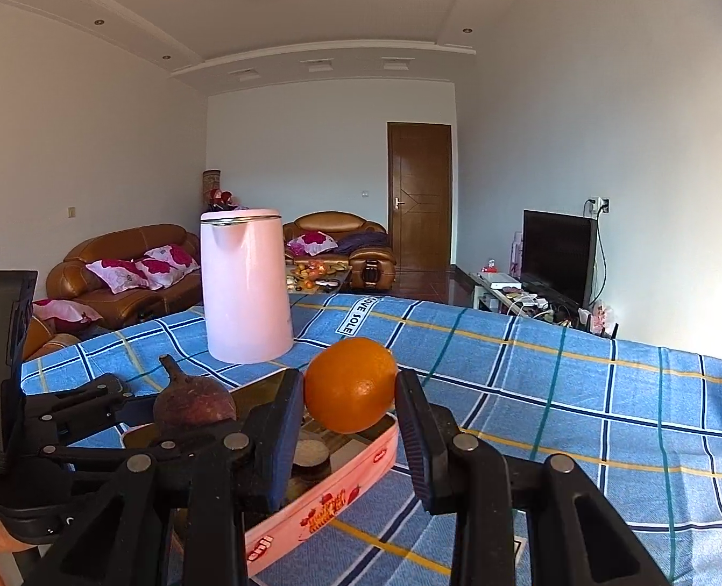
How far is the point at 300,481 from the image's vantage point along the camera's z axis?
7.90 inches

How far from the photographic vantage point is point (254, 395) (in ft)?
1.030

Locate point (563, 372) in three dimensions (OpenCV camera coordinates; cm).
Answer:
(25.1, 9.7, 34.5)

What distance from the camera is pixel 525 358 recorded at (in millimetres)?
377

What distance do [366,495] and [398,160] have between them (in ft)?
14.573

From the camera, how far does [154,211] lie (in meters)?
3.070

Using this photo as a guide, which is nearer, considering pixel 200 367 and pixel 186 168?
pixel 200 367

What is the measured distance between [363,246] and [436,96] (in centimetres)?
243.2

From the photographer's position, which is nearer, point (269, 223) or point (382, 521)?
point (382, 521)

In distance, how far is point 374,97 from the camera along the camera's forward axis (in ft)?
12.761

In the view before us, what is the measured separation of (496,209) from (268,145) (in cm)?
304.1

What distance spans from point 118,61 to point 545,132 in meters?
3.884

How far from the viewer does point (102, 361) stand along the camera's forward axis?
14.50 inches

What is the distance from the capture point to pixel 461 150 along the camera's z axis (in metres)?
3.932

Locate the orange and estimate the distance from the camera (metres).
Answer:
[348, 383], 0.110 metres

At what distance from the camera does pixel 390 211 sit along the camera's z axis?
14.349ft

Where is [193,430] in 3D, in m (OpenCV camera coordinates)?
(-0.084, 0.070, 0.141)

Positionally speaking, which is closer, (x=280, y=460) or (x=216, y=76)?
(x=280, y=460)
